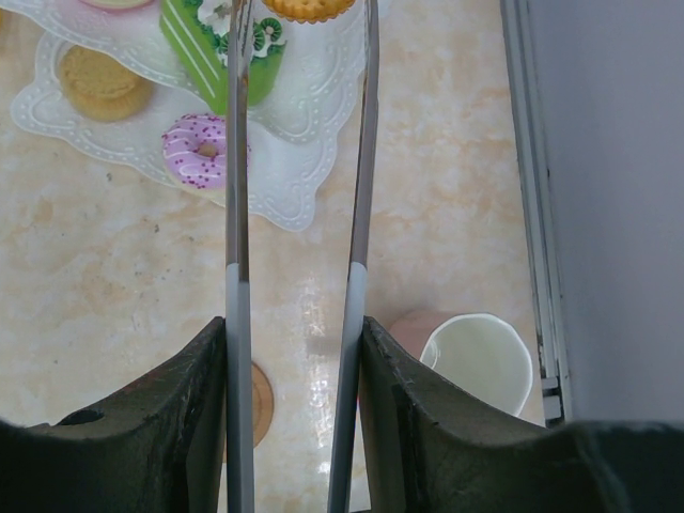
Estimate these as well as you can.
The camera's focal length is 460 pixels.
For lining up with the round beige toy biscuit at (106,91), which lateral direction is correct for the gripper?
left

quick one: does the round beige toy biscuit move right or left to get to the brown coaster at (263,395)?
right

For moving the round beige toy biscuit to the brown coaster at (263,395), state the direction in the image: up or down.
down

